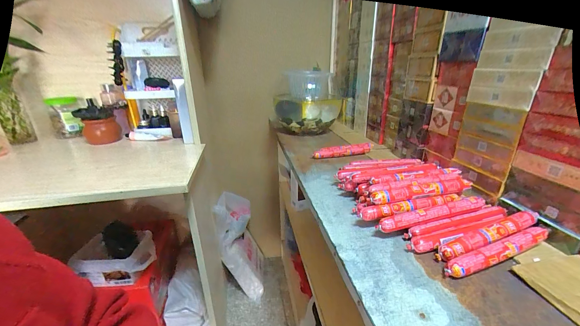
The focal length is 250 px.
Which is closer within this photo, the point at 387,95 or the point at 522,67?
the point at 522,67

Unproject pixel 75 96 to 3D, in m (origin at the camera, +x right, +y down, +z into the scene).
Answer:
(-0.751, -0.231, 0.862)

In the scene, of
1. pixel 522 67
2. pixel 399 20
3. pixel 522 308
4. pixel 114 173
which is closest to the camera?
pixel 522 308

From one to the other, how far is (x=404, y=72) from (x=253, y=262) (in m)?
0.992

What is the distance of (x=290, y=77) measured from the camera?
0.841 m

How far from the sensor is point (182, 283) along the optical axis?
95.2 centimetres

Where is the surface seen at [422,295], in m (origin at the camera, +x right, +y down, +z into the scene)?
(0.136, 0.136, 0.253)

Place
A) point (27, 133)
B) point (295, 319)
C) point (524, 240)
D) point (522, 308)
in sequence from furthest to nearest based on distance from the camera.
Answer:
point (295, 319) > point (27, 133) > point (524, 240) > point (522, 308)

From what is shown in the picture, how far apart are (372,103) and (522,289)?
2.138 ft

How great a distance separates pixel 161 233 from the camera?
43.56 inches

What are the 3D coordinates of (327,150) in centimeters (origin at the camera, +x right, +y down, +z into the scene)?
(9.7, -3.2, 63.3)

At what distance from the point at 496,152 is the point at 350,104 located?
633 millimetres

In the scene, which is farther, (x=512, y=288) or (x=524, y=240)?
(x=524, y=240)

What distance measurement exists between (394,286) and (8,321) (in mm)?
312

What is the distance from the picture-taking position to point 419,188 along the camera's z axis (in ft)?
1.197

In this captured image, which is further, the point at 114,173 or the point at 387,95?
the point at 387,95

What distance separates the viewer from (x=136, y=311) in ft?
0.999

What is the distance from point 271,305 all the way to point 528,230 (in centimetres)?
107.5

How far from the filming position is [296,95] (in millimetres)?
939

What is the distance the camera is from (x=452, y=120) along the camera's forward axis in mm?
486

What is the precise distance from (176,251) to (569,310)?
4.094 feet

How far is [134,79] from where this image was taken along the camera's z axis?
2.866 feet

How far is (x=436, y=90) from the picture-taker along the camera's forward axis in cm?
52.3
